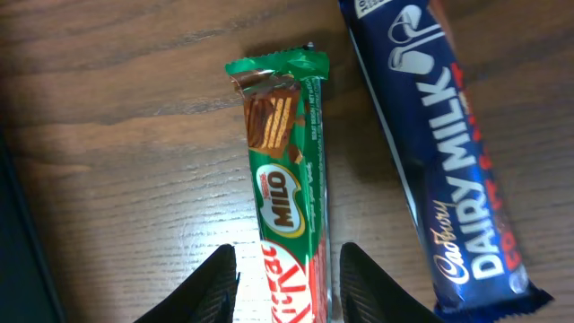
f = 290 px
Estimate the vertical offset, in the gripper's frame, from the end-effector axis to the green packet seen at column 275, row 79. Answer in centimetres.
5.4 cm up.
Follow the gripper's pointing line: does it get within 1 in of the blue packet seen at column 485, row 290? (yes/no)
no
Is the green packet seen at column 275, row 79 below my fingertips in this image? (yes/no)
No.
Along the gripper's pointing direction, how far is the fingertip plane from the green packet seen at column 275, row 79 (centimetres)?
Approximately 3.5 cm.
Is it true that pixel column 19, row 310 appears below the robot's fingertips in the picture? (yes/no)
Yes.
